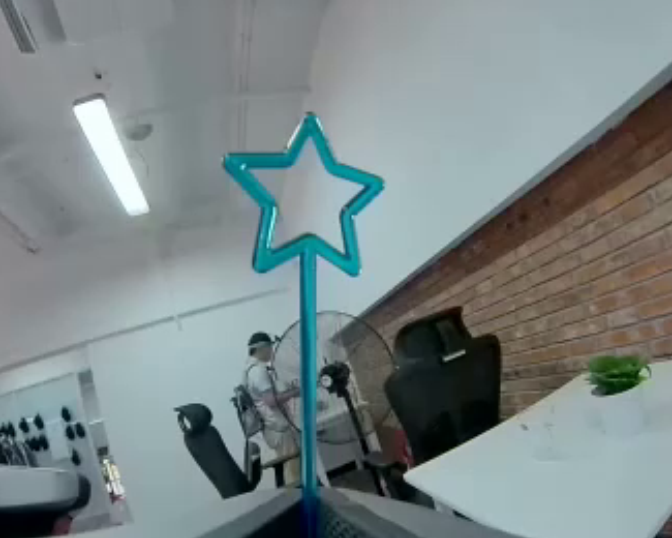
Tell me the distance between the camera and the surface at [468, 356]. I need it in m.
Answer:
1.10 m
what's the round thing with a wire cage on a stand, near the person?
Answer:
a fan
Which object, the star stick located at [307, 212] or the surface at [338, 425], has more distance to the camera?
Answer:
the star stick located at [307, 212]
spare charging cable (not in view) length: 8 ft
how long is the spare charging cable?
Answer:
8 ft
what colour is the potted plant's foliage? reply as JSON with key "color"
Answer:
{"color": "green"}
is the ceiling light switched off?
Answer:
no, it's on
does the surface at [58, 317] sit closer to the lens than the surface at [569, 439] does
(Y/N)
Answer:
N
